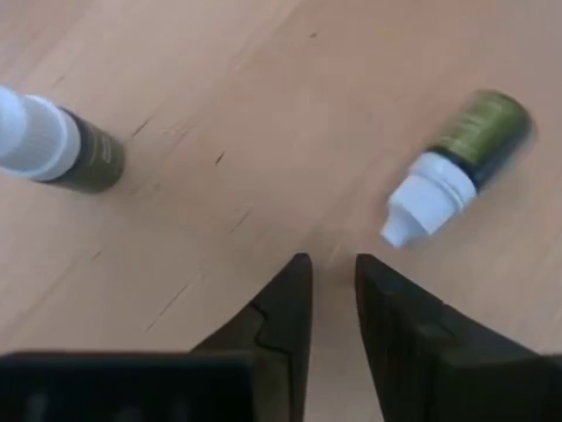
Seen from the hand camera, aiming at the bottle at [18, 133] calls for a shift up.
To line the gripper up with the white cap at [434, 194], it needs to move 3 cm to the right.
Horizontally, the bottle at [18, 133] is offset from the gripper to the left.
